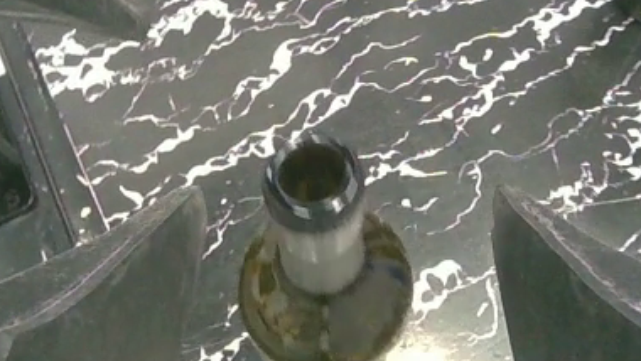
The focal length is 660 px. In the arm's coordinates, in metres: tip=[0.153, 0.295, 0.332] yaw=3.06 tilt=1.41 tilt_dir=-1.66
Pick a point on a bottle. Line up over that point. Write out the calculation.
Bottle: at (319, 287)
Going straight down, the gripper lands at: (348, 337)
Gap right in the image ≈ -0.010 m
Gap up in the image ≈ 0.011 m
Image right, in the arm's axes = (cos(yaw), sin(yaw)) = (cos(3.06), sin(3.06)) = (-0.997, 0.082)
Image up, in the arm's axes = (-sin(yaw), cos(yaw)) = (-0.082, -0.997)
Move = gap right × image right + gap up × image up = -0.010 × (-0.997, 0.082) + 0.011 × (-0.082, -0.997) = (0.009, -0.012) m
Target = tip + move = (0.153, 0.295) + (0.009, -0.012) = (0.162, 0.283) m
Length of the move = √(0.009² + (-0.012)²) = 0.015 m
Lined up before the move (within 0.02 m)? 0.015 < 0.02, so yes
